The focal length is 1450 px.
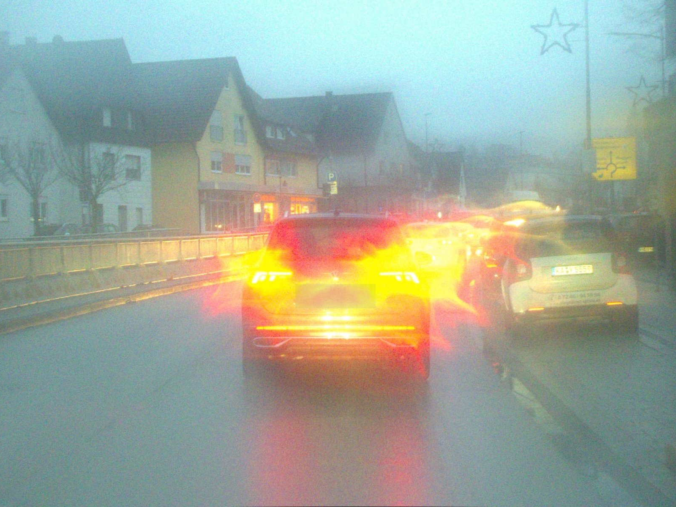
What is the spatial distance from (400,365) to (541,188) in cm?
3768

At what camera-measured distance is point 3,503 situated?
7.82 m

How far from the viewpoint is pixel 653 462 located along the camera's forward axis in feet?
30.1

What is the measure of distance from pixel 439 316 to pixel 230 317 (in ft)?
6.12

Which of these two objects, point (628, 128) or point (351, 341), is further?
point (628, 128)

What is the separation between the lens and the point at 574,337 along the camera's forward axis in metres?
18.3

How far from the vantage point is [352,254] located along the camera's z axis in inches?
511

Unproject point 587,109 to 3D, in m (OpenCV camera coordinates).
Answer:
(8.55, -4.89, 49.51)

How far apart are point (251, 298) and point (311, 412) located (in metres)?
1.15

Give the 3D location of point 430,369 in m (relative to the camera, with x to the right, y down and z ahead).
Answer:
(0.83, 1.03, 12.94)

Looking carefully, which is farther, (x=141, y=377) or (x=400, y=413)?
(x=141, y=377)

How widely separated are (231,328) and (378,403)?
147cm

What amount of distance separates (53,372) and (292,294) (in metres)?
3.22

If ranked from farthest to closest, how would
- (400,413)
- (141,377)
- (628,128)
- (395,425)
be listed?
(628,128)
(141,377)
(400,413)
(395,425)

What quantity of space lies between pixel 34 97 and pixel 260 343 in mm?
62455

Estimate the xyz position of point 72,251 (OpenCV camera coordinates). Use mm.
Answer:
(-4920, -39, 26841)

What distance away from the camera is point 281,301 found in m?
12.9

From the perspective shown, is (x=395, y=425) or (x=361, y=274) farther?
(x=361, y=274)

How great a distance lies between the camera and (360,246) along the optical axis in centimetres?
1301

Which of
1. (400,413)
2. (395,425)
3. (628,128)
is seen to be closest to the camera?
(395,425)

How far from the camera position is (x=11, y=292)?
22.7 metres

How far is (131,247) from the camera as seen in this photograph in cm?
3121

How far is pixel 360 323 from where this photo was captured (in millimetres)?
12926
